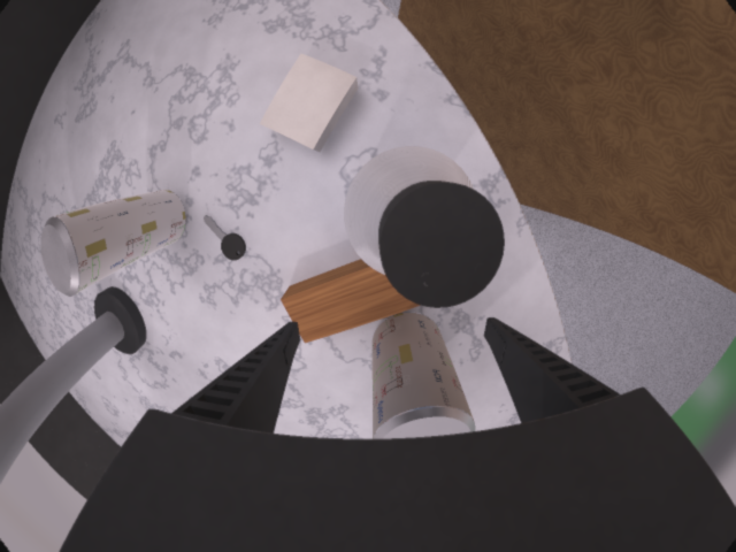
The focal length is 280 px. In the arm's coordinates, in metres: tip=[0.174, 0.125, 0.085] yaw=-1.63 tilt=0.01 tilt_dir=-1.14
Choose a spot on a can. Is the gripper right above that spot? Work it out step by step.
Can: at (415, 381)
Spot straight below the gripper: (386, 275)
Error right in the image ≈ 0.015 m
Error up in the image ≈ -0.044 m
Image right, in the arm's axes = (cos(yaw), sin(yaw)) = (cos(-1.63), sin(-1.63)) = (-0.059, -0.998)
Image up, in the arm's axes = (-sin(yaw), cos(yaw)) = (0.998, -0.059)
Move = error right × image right + error up × image up = 0.015 × (-0.059, -0.998) + (-0.044) × (0.998, -0.059) = (-0.045, -0.012) m
Goal = tip + move = (0.174, 0.125) + (-0.045, -0.012) = (0.129, 0.113) m
Distance to move = √((-0.045)² + (-0.012)²) = 0.047 m
Lined up (within 0.02 m)? 0.047 ≥ 0.02, so no
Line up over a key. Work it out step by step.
Key: at (228, 240)
Spot straight below the gripper: (386, 275)
Error right in the image ≈ -0.137 m
Error up in the image ≈ 0.027 m
Image right, in the arm's axes = (cos(yaw), sin(yaw)) = (cos(-1.63), sin(-1.63)) = (-0.059, -0.998)
Image up, in the arm's axes = (-sin(yaw), cos(yaw)) = (0.998, -0.059)
Move = error right × image right + error up × image up = -0.137 × (-0.059, -0.998) + 0.027 × (0.998, -0.059) = (0.035, 0.135) m
Goal = tip + move = (0.174, 0.125) + (0.035, 0.135) = (0.209, 0.260) m
Distance to move = √(0.035² + 0.135²) = 0.139 m
Already lined up (within 0.02 m)? 0.139 ≥ 0.02, so no
